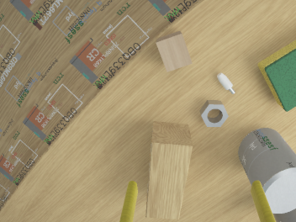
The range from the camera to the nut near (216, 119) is 0.330 m.
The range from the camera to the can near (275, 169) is 0.252 m.
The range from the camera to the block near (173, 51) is 0.268 m.
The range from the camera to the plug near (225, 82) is 0.307 m.
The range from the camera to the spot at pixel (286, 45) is 0.291 m.
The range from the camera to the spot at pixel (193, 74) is 0.318 m.
